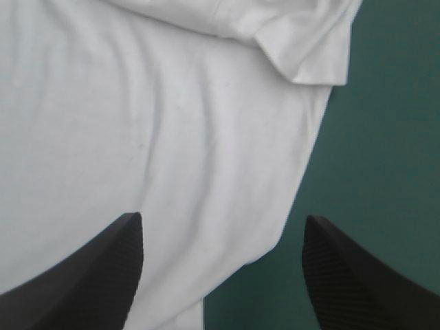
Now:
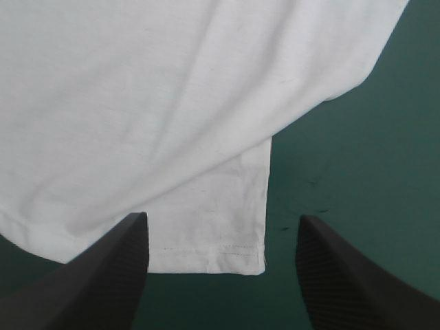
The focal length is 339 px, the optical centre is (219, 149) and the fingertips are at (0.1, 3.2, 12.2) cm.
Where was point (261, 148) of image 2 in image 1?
[193, 311]
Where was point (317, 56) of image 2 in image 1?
[233, 227]
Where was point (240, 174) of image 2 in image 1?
out of view
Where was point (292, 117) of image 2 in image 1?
[216, 282]
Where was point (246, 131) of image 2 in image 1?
[179, 295]
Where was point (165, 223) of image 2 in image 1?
out of view
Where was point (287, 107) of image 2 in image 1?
[212, 272]
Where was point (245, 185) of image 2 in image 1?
out of view
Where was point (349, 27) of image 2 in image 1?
[256, 202]
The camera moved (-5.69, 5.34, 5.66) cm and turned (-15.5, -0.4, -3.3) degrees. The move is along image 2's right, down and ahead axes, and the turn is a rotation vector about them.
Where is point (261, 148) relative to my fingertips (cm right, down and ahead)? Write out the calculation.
In image 1: (193, 311)
Lens distortion: small
With the camera's turn undone = (193, 311) rotated by (15.5, 0.4, 3.3) degrees = (191, 208)
Disparity in x = 191 - 261 = -70 px
Pixels from centre = 191 - 219 = -28 px
Depth = (focal length × move right - pixels from centre × move ahead) / disparity = (339 × (-5.69) - (-28) × 5.66) / (-70) = (-1928.91 - (-158.48)) / (-70) = -1770.43 / (-70) = 25.3 cm
Right of the camera = (x - centre x) × depth / focal length = (261 - 219) × 25.3 / 339 = 3.1 cm
Down from the camera = (y - centre y) × depth / focal length = (148 - 149) × 25.3 / 339 = -0.1 cm
Offset = (right, down, depth) - fingertips = (3.1, -0.1, 25.3) - (0.1, 3.2, 12.2) = (3.0, -3.3, 13.1) cm
Between the fingers? no
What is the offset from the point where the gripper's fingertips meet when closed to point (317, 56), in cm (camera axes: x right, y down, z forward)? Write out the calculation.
In image 1: (233, 227)
Lens distortion: small
With the camera's turn undone = (233, 227) rotated by (15.5, 0.4, 3.3) degrees = (233, 135)
Disparity in x = 233 - 317 = -84 px
Pixels from centre = 233 - 219 = 14 px
Depth = (focal length × move right - pixels from centre × move ahead) / disparity = (339 × (-5.69) - 14 × 5.66) / (-84) = (-1928.91 - 79.24) / (-84) = -2008.15 / (-84) = 23.9 cm
Right of the camera = (x - centre x) × depth / focal length = (317 - 219) × 23.9 / 339 = 6.9 cm
Down from the camera = (y - centre y) × depth / focal length = (56 - 149) × 23.9 / 339 = -6.6 cm
Offset = (right, down, depth) - fingertips = (6.9, -6.6, 23.9) - (0.1, 3.2, 12.2) = (6.8, -9.8, 11.7) cm
Between the fingers? no
